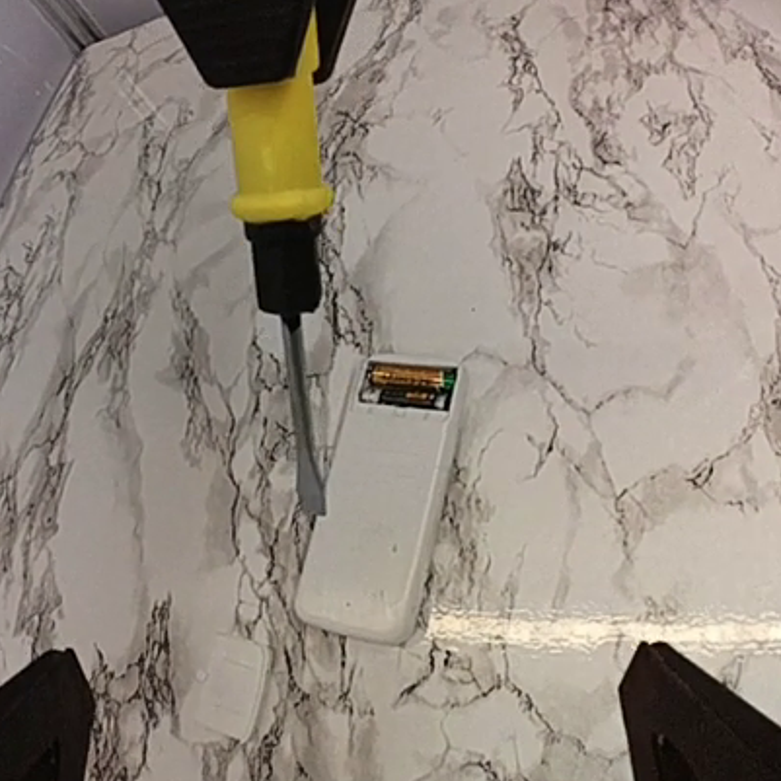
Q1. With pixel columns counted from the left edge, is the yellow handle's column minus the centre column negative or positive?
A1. negative

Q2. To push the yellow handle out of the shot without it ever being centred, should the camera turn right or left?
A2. right

